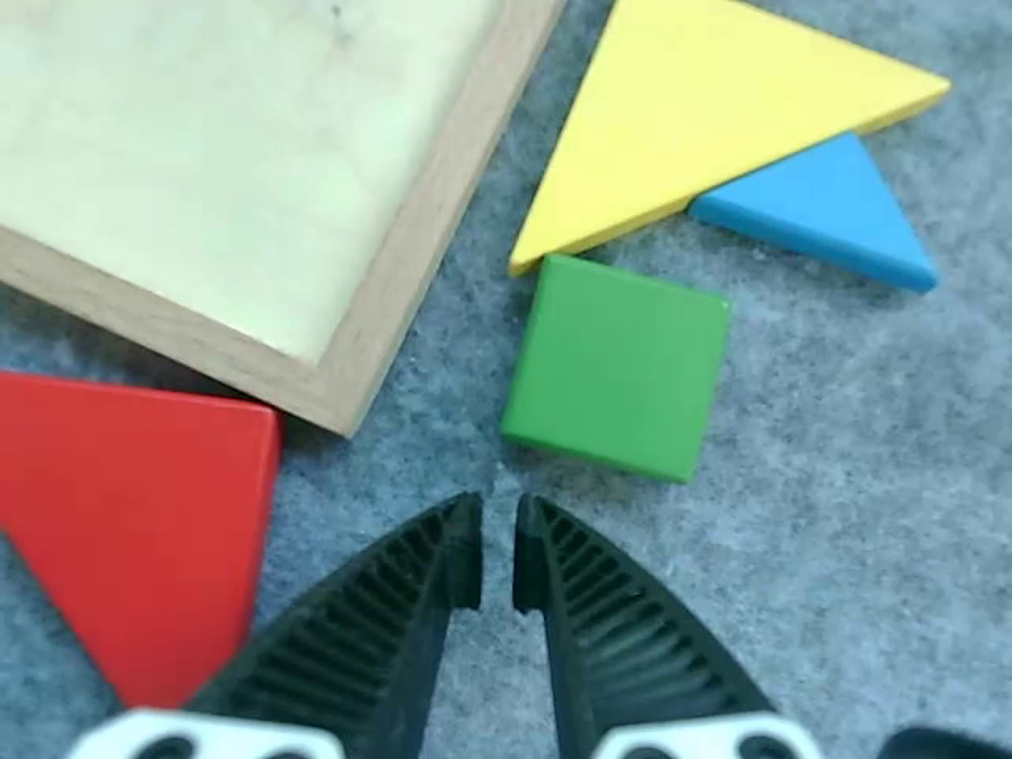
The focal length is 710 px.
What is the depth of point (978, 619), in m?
0.135
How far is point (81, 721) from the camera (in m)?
0.122
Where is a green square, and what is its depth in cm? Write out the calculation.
Pixel: (617, 369)
Opposite edges: (522, 344), (714, 393)
Span in pixels = sqrt((714 - 522)^2 + (393 - 344)^2) = 198 px
Real span ≈ 3.5 cm
Distance = focal length * real span / span in pixels = 710 * 3.5 / 198 = 12.6 cm
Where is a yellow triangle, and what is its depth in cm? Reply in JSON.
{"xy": [712, 103], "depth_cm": 13.5}
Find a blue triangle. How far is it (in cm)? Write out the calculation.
Pixel: (823, 207)
Opposite edges: (808, 254), (850, 133)
Span in pixels = sqrt((850 - 808)^2 + (254 - 133)^2) = 128 px
Real span ≈ 2.5 cm
Distance = focal length * real span / span in pixels = 710 * 2.5 / 128 = 13.9 cm
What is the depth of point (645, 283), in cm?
12.6
